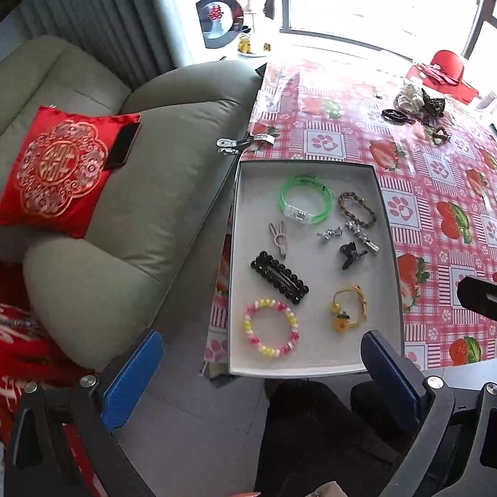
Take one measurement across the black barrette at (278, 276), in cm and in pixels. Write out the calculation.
Physical span: about 7.7 cm
Endpoints: (257, 257), (302, 296)
Span in the image = sqrt((302 - 257)^2 + (296 - 257)^2) = 60 px
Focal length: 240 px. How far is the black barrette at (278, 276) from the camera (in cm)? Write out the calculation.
Depth = focal length * physical span / span in the image = 240 * 7.7 / 60 = 30.8 cm
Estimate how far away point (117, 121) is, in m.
0.54
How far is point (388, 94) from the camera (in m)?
0.43
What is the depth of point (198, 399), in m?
0.76
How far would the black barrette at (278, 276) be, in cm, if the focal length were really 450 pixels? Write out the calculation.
Depth = focal length * physical span / span in the image = 450 * 7.7 / 60 = 57.8 cm
